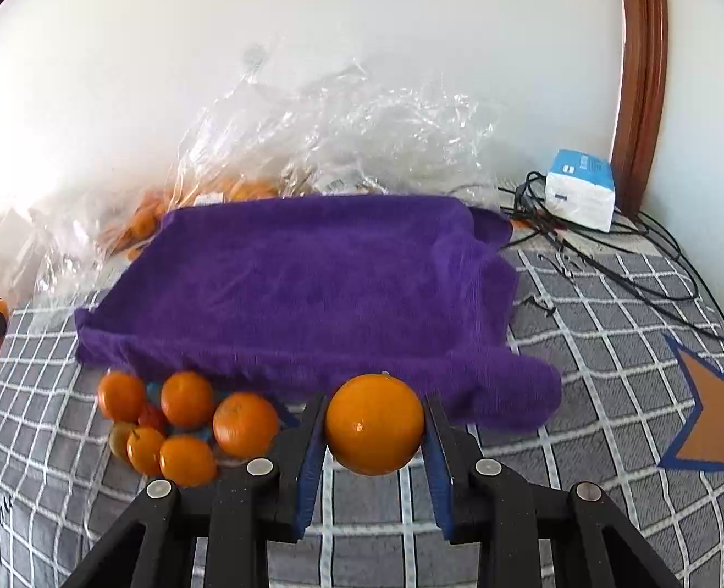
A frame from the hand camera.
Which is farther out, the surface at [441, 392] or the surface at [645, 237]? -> surface at [645, 237]
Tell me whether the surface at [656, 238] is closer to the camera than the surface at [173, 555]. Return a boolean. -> false
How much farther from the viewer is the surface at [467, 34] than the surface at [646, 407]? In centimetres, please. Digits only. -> 18.2
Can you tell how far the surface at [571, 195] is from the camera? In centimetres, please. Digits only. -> 33.2
